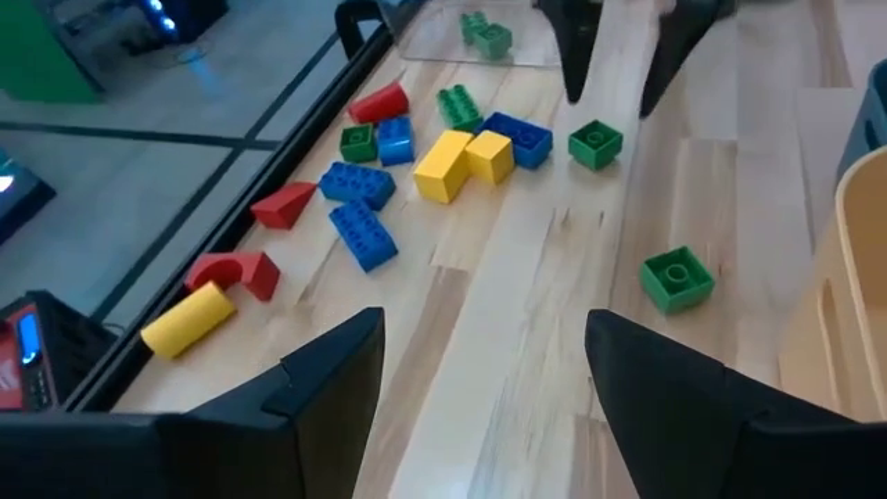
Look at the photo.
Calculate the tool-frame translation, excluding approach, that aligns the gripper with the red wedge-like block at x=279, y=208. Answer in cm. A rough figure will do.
You'd move 16cm to the left and 4cm down.

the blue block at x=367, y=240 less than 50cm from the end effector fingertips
Yes

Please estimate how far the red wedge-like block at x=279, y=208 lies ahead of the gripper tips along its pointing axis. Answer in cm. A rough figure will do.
Something like 29cm.

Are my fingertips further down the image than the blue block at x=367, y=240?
Yes.

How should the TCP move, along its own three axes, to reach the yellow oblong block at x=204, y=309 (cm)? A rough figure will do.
It's 20cm to the left, 10cm down and 21cm forward in the gripper's frame.

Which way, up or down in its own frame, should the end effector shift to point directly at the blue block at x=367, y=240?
In the gripper's own frame, pointing straight at the blue block at x=367, y=240 requires the gripper to move down.

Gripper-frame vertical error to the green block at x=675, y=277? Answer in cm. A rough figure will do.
The up/down offset of the green block at x=675, y=277 from the tool axis, in the gripper's own frame, is 6cm down.

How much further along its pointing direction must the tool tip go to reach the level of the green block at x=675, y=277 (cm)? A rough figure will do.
17cm along the approach axis.

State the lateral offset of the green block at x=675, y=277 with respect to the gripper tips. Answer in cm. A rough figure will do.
From here, 14cm to the right.

